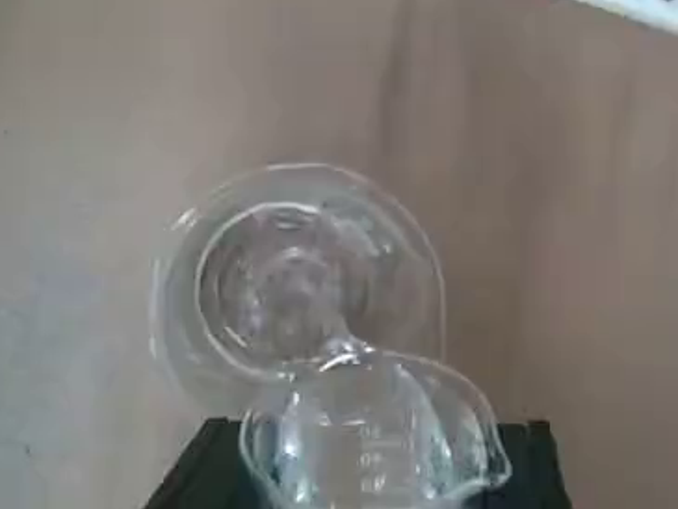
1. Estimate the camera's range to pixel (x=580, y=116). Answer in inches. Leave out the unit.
11.9
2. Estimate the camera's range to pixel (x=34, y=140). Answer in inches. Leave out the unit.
11.0
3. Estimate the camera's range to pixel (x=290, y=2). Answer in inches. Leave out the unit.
11.4
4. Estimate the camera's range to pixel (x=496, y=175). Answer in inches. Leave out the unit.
11.8
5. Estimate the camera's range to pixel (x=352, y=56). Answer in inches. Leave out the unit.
11.5
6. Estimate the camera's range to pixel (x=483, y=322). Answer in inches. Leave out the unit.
11.8
